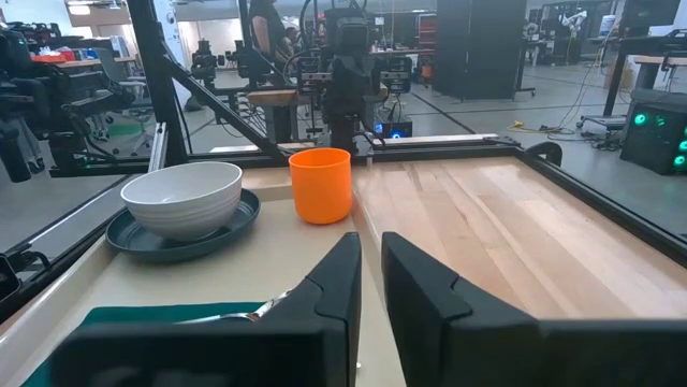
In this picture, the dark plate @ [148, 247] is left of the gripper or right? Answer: Left.
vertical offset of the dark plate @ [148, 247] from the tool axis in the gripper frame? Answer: Down by 17.0 cm.
